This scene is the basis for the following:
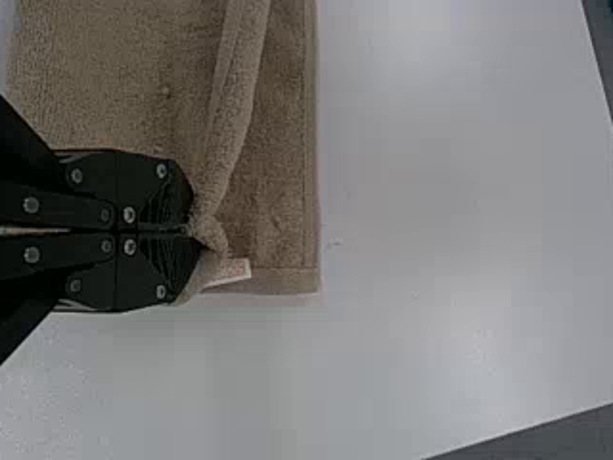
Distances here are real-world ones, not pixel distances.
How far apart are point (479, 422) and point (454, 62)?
0.854ft

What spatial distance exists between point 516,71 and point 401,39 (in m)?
0.104

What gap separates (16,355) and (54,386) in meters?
0.023

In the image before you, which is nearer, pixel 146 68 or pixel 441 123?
pixel 146 68

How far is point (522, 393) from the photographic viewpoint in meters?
0.272

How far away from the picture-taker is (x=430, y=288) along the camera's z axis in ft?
0.889

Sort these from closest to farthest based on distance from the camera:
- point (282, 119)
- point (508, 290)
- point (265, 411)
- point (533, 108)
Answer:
1. point (265, 411)
2. point (282, 119)
3. point (508, 290)
4. point (533, 108)

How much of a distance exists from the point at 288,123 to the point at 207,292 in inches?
4.37

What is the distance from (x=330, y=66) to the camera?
28.4cm

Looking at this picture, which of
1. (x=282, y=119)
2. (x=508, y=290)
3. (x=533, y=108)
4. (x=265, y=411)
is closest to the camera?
(x=265, y=411)

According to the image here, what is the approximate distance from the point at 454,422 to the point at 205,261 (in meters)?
0.188

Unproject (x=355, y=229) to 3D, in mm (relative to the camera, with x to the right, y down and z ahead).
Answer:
(32, -1, 266)

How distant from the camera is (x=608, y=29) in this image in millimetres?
1565

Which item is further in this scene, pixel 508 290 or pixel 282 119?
pixel 508 290

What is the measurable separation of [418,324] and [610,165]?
0.229 m

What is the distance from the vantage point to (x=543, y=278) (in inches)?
11.56

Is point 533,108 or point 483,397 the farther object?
point 533,108

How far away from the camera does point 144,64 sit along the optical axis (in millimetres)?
247

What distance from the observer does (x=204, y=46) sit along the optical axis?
25.1 cm

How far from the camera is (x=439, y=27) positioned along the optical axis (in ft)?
1.030

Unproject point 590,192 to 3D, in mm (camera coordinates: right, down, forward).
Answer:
(233, -31, 320)

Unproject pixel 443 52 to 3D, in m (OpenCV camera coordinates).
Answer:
(0.106, -0.137, 0.311)

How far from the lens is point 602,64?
152.1 centimetres
